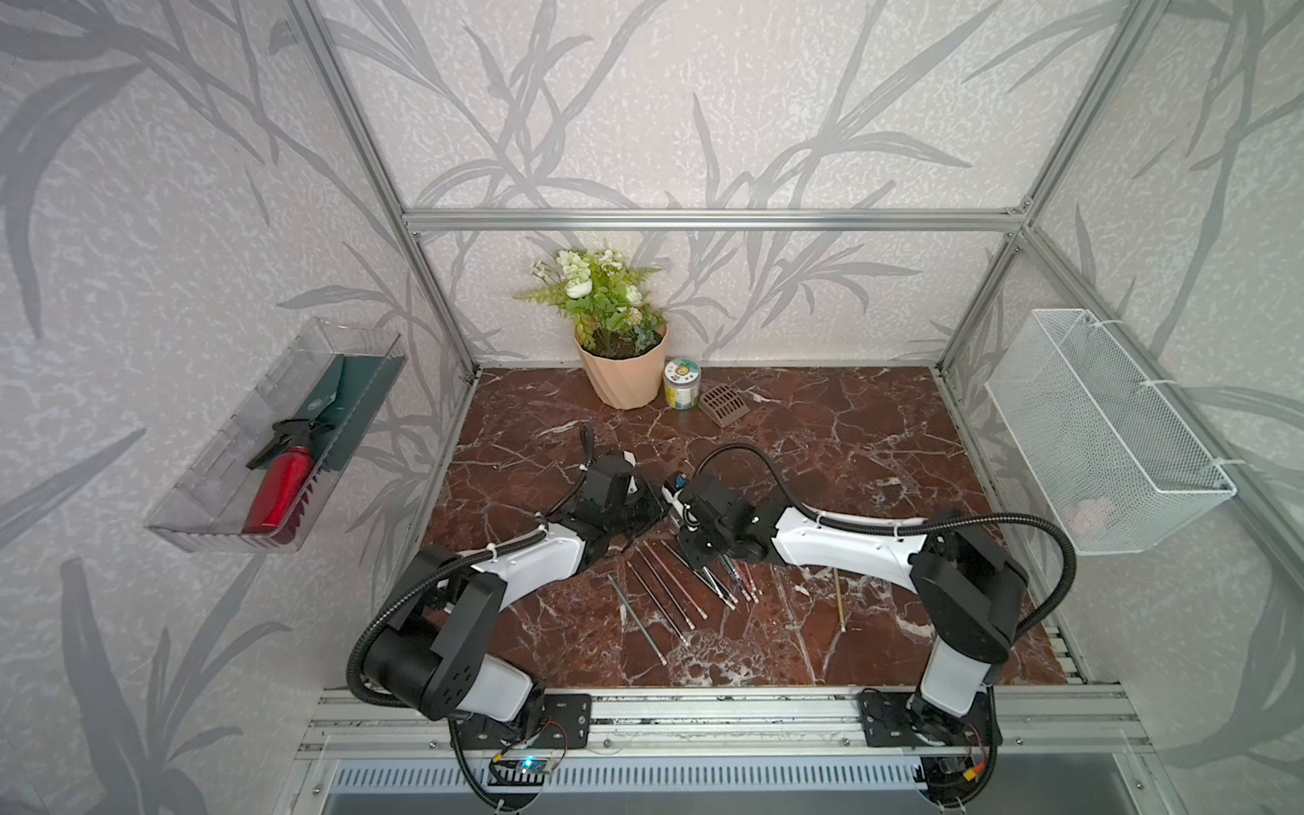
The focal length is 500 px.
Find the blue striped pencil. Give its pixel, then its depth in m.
(674, 602), 0.865 m
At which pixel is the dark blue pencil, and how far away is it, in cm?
(655, 601), 86.6 cm
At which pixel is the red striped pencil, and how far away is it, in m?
(676, 581), 0.887 m
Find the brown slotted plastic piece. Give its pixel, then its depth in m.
(723, 405), 1.124 m
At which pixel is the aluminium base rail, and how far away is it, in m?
(1025, 718), 0.764 m
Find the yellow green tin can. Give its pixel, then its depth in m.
(682, 377), 1.089 m
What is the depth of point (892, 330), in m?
1.204
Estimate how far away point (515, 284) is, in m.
1.095
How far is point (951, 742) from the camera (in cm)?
66.0
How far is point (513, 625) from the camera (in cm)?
84.7
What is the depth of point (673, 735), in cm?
74.2
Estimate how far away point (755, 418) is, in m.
1.137
